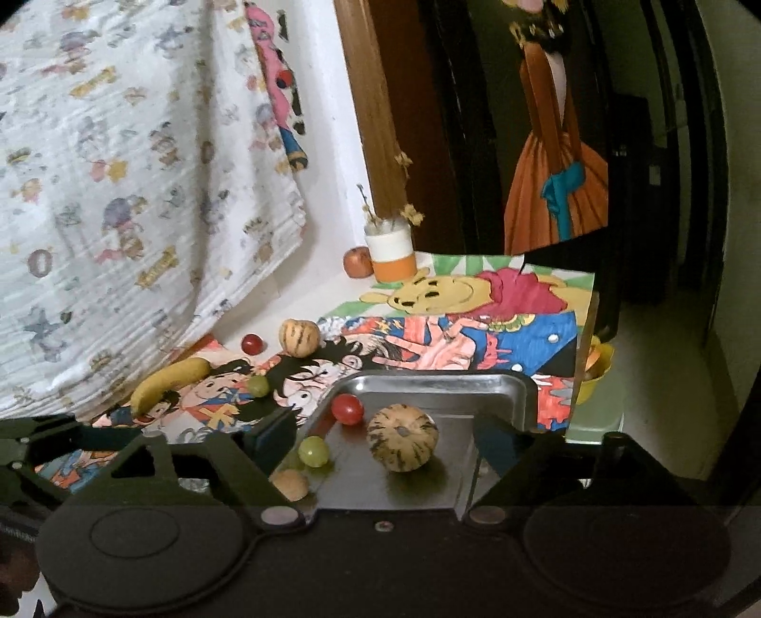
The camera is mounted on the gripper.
- Would pulling the yellow bowl near column 595, row 376 to the right bring it closer to the centre of the photo?
- No
- Compared with the red apple, which side edge of the frame is the banana farther from, left or right?
- Right
- If a pointer landed on the green grape near column 314, row 450 when it was meant for the banana, which direction would correct it, left or right?
- Left
- Laying a cloth over one half of the frame, right or left, which half leaves the part of the yellow bowl near column 595, row 376 uncovered?
- Left
